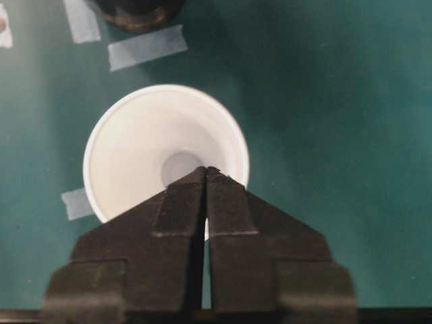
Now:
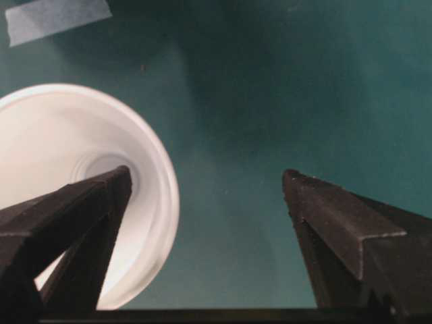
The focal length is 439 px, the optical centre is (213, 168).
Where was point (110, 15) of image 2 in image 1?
[186, 48]
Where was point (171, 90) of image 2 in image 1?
[230, 104]
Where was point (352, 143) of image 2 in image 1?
[372, 146]
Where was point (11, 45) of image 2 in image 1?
[111, 70]
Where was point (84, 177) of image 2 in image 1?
[162, 169]
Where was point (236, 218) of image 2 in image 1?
[280, 204]
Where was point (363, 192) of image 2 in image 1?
[383, 185]
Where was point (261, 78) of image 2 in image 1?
[300, 95]
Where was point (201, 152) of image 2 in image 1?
[253, 151]
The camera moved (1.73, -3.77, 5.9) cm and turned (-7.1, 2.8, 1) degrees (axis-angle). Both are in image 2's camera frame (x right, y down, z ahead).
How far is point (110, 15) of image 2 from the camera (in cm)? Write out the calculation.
Match in image 1: (186, 48)
Lens distortion: small
Without the rotation = (186, 48) rotated by (7.1, -2.8, -1) degrees = (160, -13)
Disparity in x = 160 - 110 = 50 px
Pixels from centre = 160 - 213 = -53 px
Depth = (focal length * move right - pixels from centre * move ahead) / disparity = (439 * 1.73 - (-53) * 5.9) / 50 = (759.47 - (-312.7)) / 50 = 1072.17 / 50 = 21.4 cm
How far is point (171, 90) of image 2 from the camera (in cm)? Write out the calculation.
Match in image 1: (230, 104)
Lens distortion: small
Without the rotation = (230, 104) rotated by (7.1, -2.8, -1) degrees = (207, 47)
Disparity in y = 47 - 90 = -43 px
Pixels from centre = 47 - 168 = -121 px
Depth = (focal length * move down - pixels from centre * move ahead) / disparity = (439 * (-3.77) - (-121) * 5.9) / (-43) = (-1655.03 - (-713.9)) / (-43) = -941.13 / (-43) = 21.9 cm
